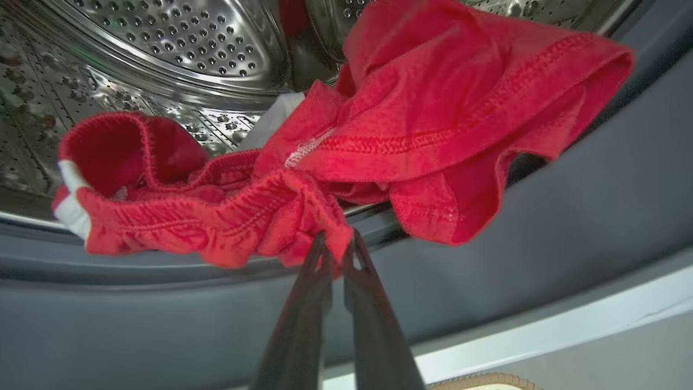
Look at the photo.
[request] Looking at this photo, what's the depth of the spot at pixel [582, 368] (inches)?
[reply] About 13.6 in.
